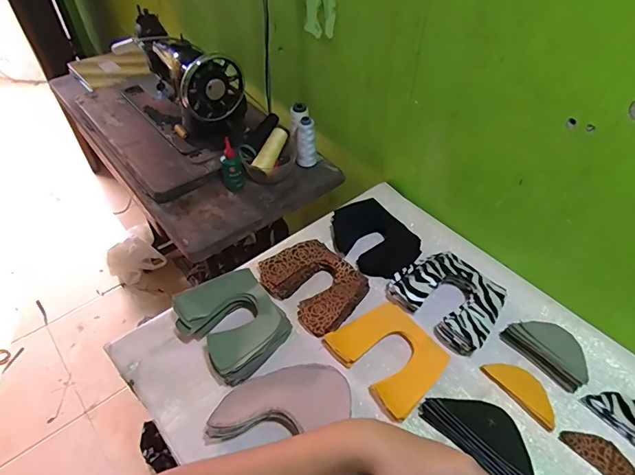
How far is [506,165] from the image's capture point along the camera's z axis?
690mm

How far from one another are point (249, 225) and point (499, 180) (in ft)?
1.561

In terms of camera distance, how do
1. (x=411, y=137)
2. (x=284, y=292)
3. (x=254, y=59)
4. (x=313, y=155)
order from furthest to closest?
1. (x=254, y=59)
2. (x=313, y=155)
3. (x=411, y=137)
4. (x=284, y=292)

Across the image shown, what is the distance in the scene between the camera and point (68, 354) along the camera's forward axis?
150.4 centimetres

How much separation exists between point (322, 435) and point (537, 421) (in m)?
0.402

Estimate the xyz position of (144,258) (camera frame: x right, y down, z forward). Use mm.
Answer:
(-667, 81, 1652)

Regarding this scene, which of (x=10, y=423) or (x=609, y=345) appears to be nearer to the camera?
(x=609, y=345)

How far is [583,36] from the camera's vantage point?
51.5cm

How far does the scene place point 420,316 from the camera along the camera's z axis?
0.718 meters

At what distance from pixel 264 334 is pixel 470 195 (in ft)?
1.470

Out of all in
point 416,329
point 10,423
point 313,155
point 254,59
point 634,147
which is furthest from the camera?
point 10,423

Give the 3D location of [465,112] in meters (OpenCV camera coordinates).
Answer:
(0.245, -0.208, 0.708)

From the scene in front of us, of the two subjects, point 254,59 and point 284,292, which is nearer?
point 284,292

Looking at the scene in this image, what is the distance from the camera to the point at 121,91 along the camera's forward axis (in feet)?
3.856

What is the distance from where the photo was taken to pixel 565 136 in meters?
0.590

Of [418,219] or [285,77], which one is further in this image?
[285,77]

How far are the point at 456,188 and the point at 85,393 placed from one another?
1.324 meters

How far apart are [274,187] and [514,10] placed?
55.1cm

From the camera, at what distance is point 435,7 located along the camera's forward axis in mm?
653

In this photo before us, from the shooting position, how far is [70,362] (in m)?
1.485

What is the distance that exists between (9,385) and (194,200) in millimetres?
1098

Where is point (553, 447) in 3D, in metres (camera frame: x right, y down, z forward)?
(0.312, 0.277, 0.565)

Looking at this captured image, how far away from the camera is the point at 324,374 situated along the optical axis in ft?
1.942
